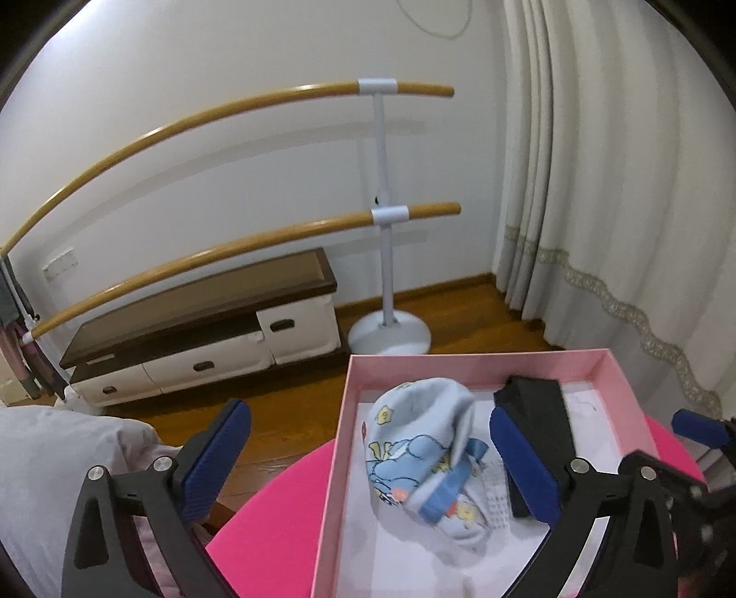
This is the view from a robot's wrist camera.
Find the distance between the surface at 211,408 and the camera. Give it in inches.
Answer:
about 44.7 inches
Looking at this photo, what's the depth of the surface at 325,236, in inches?
Answer:
about 46.0 inches
what depth is the surface at 283,462 at
Give it in inches.
Answer:
about 37.8 inches
Estimate how far the surface at 275,297 lies from the surface at 481,185 in the physical scene. Give it in inches.
Answer:
about 42.4 inches
Depth to the surface at 481,185, please. Give it in inches.
Answer:
about 48.1 inches
Depth to the surface at 355,311, please. Give it in inches.
Answer:
about 57.4 inches
